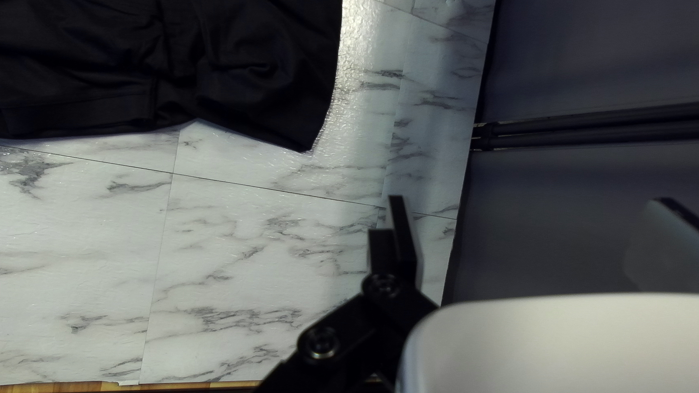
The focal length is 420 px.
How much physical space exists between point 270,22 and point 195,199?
0.246m

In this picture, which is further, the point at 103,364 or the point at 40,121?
the point at 103,364

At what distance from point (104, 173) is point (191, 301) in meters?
0.194

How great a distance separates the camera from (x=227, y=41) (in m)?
0.503

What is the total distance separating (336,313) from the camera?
3.98 inches

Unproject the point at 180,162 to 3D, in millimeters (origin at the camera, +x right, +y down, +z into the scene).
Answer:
(-216, -44, 534)

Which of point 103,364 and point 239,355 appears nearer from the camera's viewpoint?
point 103,364

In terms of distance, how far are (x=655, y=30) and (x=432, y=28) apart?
300mm

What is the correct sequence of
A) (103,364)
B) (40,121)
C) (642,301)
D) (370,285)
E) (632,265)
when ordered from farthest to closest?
(103,364)
(40,121)
(632,265)
(370,285)
(642,301)

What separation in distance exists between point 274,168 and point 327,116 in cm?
11.0

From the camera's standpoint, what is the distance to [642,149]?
19.75 inches

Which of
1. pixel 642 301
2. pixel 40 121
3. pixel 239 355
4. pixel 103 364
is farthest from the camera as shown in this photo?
pixel 239 355

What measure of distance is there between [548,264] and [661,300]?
0.563 metres

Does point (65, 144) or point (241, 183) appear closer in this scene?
point (65, 144)

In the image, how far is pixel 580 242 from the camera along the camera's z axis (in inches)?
21.69

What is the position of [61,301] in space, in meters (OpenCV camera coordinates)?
(-0.340, 0.124, 0.491)

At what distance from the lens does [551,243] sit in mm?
588

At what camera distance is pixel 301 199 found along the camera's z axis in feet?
1.987

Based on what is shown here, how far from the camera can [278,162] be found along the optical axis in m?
0.587

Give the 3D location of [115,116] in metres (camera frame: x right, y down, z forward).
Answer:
(-0.275, -0.094, 0.490)

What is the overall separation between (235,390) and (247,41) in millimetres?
471

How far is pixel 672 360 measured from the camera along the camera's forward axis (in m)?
0.064

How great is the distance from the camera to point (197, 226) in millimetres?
548
